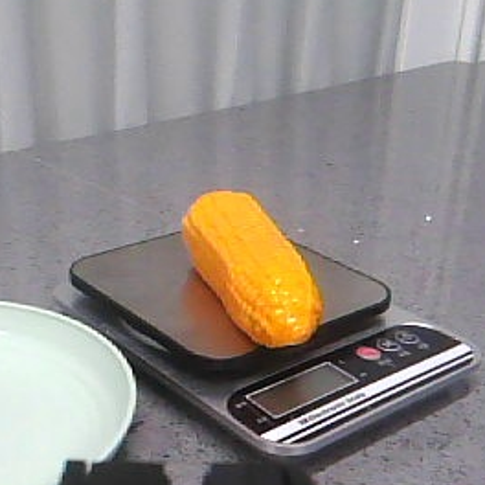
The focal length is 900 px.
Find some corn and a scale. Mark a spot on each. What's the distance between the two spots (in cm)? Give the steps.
Corn: pixel (263, 283), depth ≈ 42.3 cm
Scale: pixel (294, 399), depth ≈ 41.4 cm
Gap across the image ≈ 5.5 cm
Depth gap = 42.3 − 41.4 = 0.9 cm
Total distance = √(gap across the image² + depth gap²) = √(5.5² + 0.9²) = 5.6 cm
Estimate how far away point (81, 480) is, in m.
0.107
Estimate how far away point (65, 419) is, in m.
0.422
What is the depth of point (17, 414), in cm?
42.8
